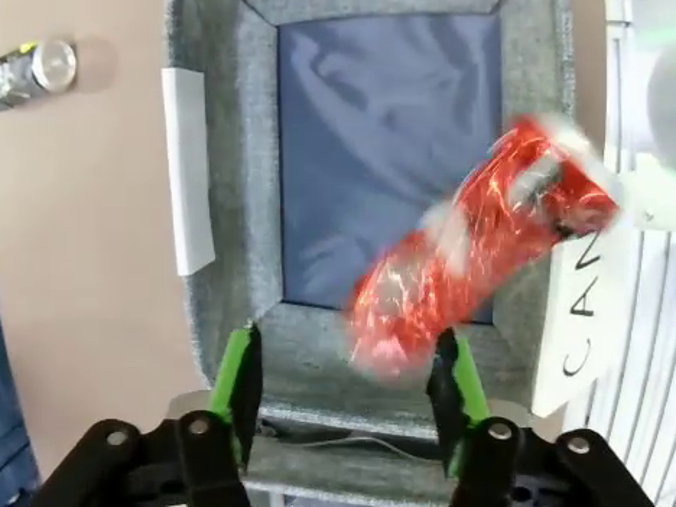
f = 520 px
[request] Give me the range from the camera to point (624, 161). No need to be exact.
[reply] 17 in
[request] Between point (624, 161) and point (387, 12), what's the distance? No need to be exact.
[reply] 11 in
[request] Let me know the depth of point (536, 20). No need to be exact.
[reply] 11 in
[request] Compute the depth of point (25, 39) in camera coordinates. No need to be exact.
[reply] 17 in
